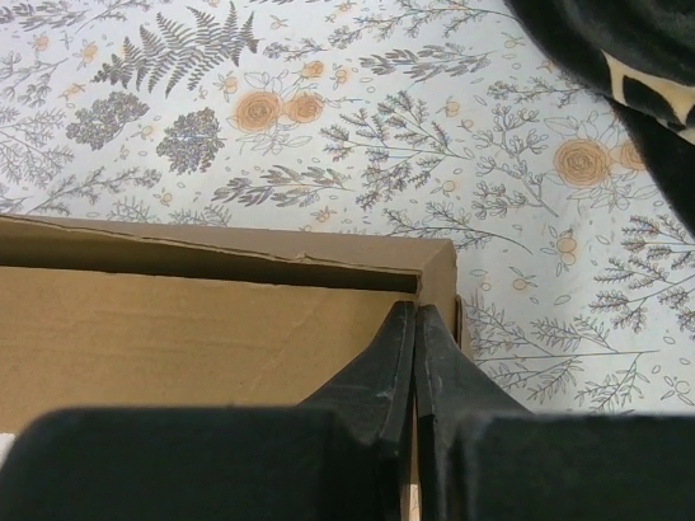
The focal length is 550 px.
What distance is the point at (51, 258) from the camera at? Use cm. 24 centimeters
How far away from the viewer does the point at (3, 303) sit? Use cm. 23 centimeters
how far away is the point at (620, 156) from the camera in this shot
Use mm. 369 millimeters
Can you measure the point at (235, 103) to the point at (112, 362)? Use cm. 32 centimeters
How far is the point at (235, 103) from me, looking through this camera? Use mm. 474 millimeters
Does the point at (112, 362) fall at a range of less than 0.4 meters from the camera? yes
